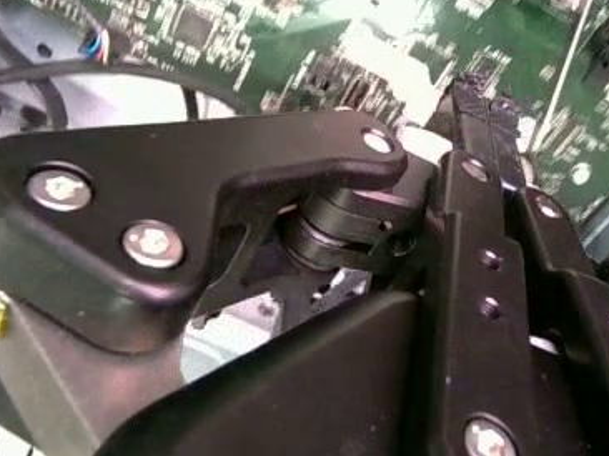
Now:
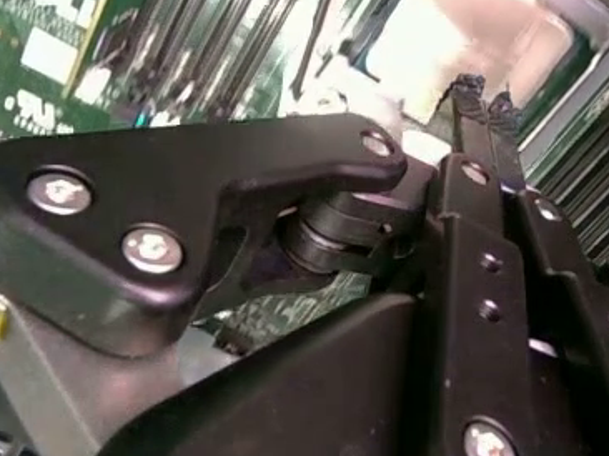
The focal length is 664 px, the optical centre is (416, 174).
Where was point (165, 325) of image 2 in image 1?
on the gripper
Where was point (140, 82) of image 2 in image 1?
out of view
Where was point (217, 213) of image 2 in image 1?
on the gripper
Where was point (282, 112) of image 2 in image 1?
out of view
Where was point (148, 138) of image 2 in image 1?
on the gripper
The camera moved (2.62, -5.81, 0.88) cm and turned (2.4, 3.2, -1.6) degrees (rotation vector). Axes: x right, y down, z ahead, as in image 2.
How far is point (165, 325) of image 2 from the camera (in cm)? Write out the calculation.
In image 1: it moves with the camera, so can't triangulate
Depth ~ 6.9 cm
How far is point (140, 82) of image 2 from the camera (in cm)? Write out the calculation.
In image 1: out of view, so can't triangulate
Depth ~ 17.5 cm
